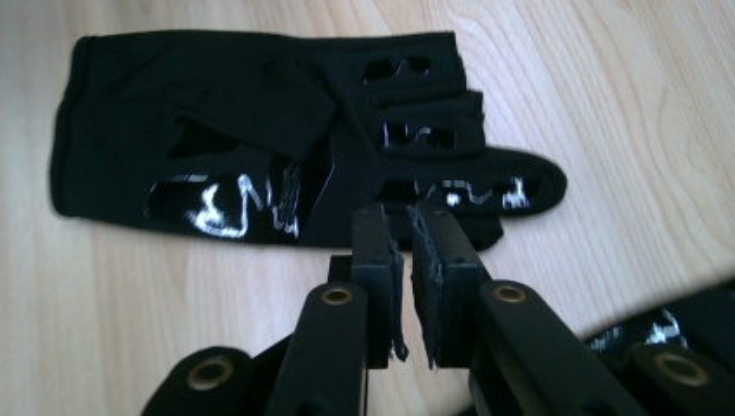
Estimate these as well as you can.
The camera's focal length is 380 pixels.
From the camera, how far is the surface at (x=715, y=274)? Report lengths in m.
I'd estimate 0.156 m.
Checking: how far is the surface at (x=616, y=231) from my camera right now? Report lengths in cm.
It's roughly 16.1 cm from the lens.
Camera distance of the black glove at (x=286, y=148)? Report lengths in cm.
Somewhere near 16.4 cm.
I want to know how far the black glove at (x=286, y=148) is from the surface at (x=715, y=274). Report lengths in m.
Somewhere around 0.188 m.
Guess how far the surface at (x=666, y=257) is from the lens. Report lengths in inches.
Estimated at 6.2 in.
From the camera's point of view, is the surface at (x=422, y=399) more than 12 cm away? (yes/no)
yes
